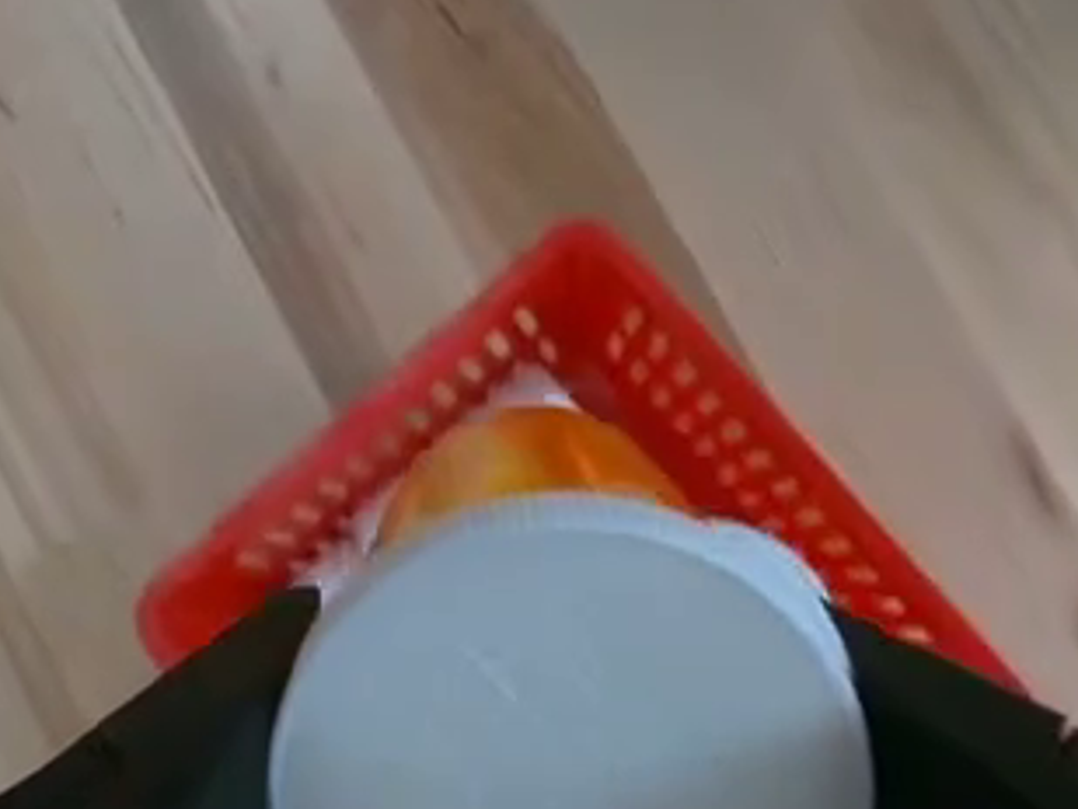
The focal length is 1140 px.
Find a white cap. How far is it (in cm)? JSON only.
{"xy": [577, 786], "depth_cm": 7.9}
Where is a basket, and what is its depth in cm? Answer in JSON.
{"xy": [577, 315], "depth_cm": 21.7}
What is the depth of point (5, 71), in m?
0.277
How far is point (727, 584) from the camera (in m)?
0.077
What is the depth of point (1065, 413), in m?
0.243
